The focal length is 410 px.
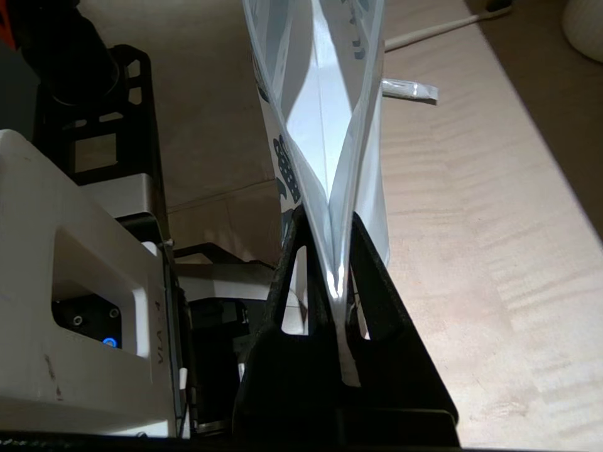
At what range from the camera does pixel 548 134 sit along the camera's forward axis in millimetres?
321

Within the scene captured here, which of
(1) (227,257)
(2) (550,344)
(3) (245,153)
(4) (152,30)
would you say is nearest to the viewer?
(2) (550,344)

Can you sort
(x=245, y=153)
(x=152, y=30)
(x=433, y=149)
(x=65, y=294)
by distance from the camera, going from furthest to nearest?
(x=152, y=30), (x=245, y=153), (x=65, y=294), (x=433, y=149)

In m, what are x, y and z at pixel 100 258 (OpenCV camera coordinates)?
(-0.148, 0.024, 0.293)

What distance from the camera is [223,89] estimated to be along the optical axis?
1.378m

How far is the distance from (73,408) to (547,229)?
0.324 meters

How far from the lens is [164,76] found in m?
1.453

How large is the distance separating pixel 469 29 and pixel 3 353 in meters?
0.421

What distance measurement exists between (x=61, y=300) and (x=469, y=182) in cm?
40.7

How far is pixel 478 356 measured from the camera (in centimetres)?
25.9

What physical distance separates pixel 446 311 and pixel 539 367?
0.204ft

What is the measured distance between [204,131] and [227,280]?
654 millimetres

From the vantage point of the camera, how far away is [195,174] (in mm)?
1253

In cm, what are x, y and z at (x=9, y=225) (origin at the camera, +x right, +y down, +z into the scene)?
(-14.5, 0.0, 19.5)

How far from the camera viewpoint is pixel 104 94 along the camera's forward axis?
0.505 meters

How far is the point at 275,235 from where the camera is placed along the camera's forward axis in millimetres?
1147

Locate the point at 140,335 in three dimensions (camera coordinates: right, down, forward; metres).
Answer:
(-0.141, 0.095, 0.349)

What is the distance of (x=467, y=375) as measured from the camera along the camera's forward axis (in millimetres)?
255

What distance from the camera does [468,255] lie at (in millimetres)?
287

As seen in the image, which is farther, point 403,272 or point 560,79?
point 560,79

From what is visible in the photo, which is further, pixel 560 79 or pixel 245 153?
pixel 245 153

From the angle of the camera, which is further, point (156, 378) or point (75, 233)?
point (156, 378)

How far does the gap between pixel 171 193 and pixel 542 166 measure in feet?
3.645
